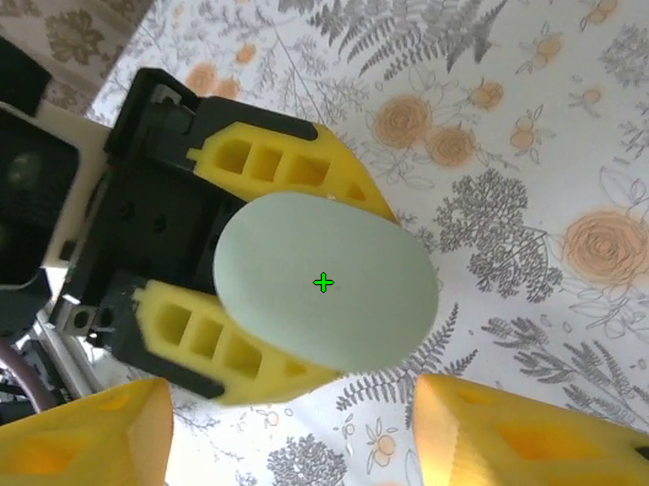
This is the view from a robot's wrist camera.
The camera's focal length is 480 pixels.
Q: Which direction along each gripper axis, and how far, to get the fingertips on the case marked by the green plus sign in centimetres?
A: Right 0.8 cm, up 0.7 cm, forward 3.1 cm.
